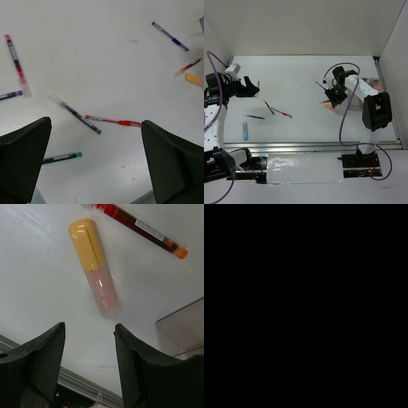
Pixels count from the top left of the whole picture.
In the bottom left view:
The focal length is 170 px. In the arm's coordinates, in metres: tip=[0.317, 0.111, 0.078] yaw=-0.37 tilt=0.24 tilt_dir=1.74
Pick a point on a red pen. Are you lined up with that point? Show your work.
Red pen: at (139, 227)
Spot straight below the gripper: (97, 292)
Error right in the picture ≈ 0.037 m
Error up in the picture ≈ 0.071 m
Picture right, in the arm's axes = (cos(yaw), sin(yaw)) = (cos(-0.37), sin(-0.37)) = (0.932, -0.362)
Picture up, in the arm's axes = (-sin(yaw), cos(yaw)) = (0.362, 0.932)
Move = error right × picture right + error up × picture up = 0.037 × (0.932, -0.362) + 0.071 × (0.362, 0.932) = (0.060, 0.053) m
Target = tip + move = (0.317, 0.111) + (0.060, 0.053) = (0.377, 0.164) m
Length of the move = √(0.060² + 0.053²) = 0.080 m
Lined up (within 0.02 m)? 0.080 ≥ 0.02, so no
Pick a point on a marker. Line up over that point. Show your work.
Marker: at (93, 267)
Spot straight below the gripper: (97, 292)
Error right in the picture ≈ -0.003 m
Error up in the picture ≈ 0.033 m
Picture right, in the arm's axes = (cos(yaw), sin(yaw)) = (cos(-0.37), sin(-0.37)) = (0.932, -0.362)
Picture up, in the arm's axes = (-sin(yaw), cos(yaw)) = (0.362, 0.932)
Move = error right × picture right + error up × picture up = -0.003 × (0.932, -0.362) + 0.033 × (0.362, 0.932) = (0.009, 0.032) m
Target = tip + move = (0.317, 0.111) + (0.009, 0.032) = (0.326, 0.143) m
Length of the move = √(0.009² + 0.032²) = 0.033 m
Lined up before the move (within 0.02 m)? 0.033 ≥ 0.02, so no
